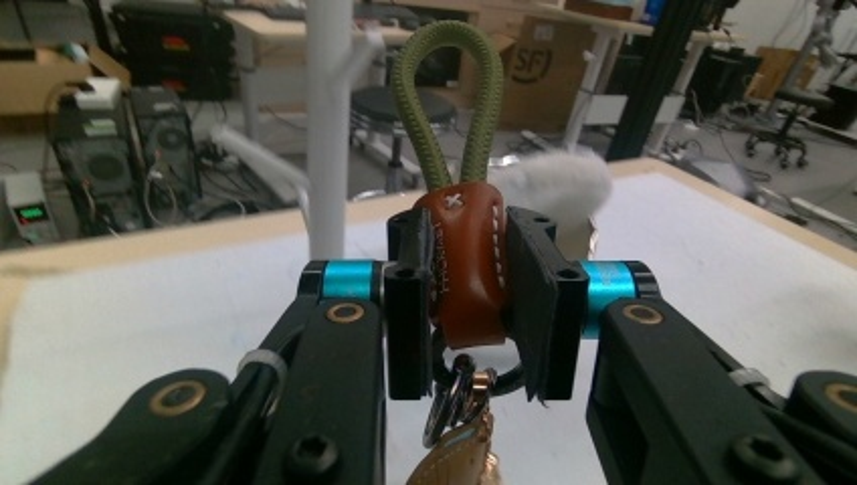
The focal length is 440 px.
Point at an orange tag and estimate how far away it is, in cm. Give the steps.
Position in the image: (465, 205)
Opposite edges: (456, 184), (479, 344)
Size in pixels = √((479 - 456)² + (344 - 184)²) = 162 px
Actual size ≈ 4.3 cm
Depth = focal length × actual size / size in pixels = 440 × 4.3 / 162 = 11.7 cm
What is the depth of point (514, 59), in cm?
260.9
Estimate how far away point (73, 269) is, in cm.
34.4
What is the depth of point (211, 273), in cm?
35.9
